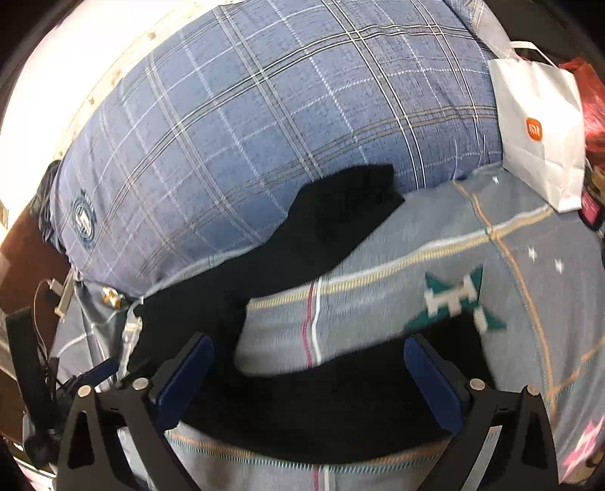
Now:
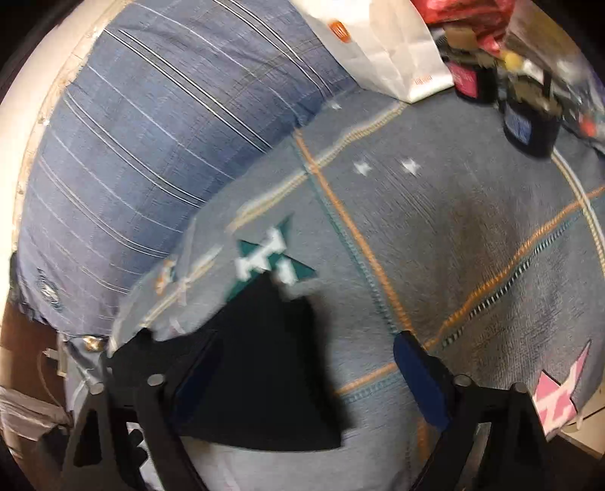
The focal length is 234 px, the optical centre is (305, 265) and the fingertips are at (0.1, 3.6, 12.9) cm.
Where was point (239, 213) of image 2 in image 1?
[426, 246]
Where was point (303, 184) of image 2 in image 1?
[487, 243]
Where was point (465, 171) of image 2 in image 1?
[589, 283]
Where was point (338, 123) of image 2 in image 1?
[507, 200]
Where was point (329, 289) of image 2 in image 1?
[514, 345]
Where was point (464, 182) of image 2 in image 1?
[586, 291]
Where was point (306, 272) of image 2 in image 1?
[497, 326]
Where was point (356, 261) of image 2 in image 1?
[532, 330]
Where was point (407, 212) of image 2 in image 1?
[558, 302]
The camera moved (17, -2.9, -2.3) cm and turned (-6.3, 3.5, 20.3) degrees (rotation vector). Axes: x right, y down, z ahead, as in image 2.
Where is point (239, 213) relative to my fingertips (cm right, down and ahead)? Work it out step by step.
In image 1: (426, 246)
Lens distortion: large, but it has little effect on this depth
Without the rotation = (426, 246) rotated by (6.3, -3.5, -20.3) degrees = (393, 183)
Parallax in x = 393 - 239 = 154 px
Pixels from centre = 393 - 305 = 88 px
Depth = (focal length * move right - pixels from centre * move ahead) / parallax = (234 * 17 - 88 * (-2.3)) / 154 = (3978 - (-202.4)) / 154 = 4180.4 / 154 = 27.1 cm
Right of the camera ~ -8.0 cm
Down from the camera ~ -6.2 cm
Offset = (right, down, depth) - fingertips = (-8.0, -6.2, 27.1) - (0.1, 3.6, 12.9) = (-8.1, -9.8, 14.2) cm
Between the fingers? no
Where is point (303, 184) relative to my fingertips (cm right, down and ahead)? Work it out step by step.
In image 1: (487, 243)
Lens distortion: too large to triangulate
Depth ~ 23.1 cm
Right of the camera ~ -0.2 cm
Down from the camera ~ -8.3 cm
Offset = (right, down, depth) - fingertips = (-0.2, -8.3, 23.1) - (0.1, 3.6, 12.9) = (-0.3, -11.9, 10.2) cm
Between the fingers? no
